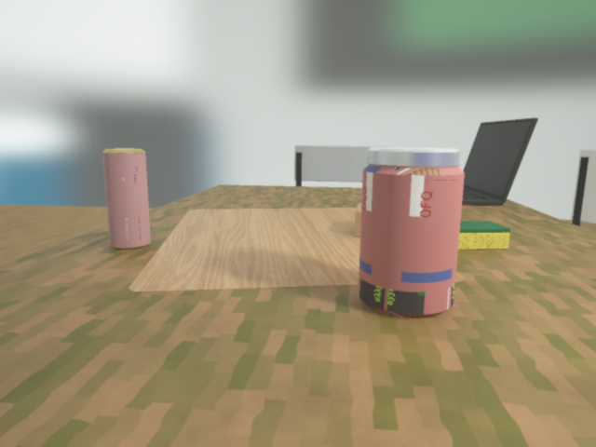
Q1. Estimate depth: the jar near column 410, row 230. I need it in mm. A rough figure will do.
A1. 351 mm

Q2. whether the spot at pixel column 399, row 260 is farther from the viewer than the can near column 127, row 198
A2. No

Q3. The spot at pixel column 355, row 271 — depth? I need it in mm. A rough figure will do.
A3. 499 mm

Q4. Camera-to-laptop near column 495, row 160 range? I need it in mm. A rough figure will do.
A4. 1094 mm

Q5. how far is the sponge near column 482, row 236 from the jar near column 410, row 230 in real life
I need it in mm. A rough figure will do.
A5. 296 mm

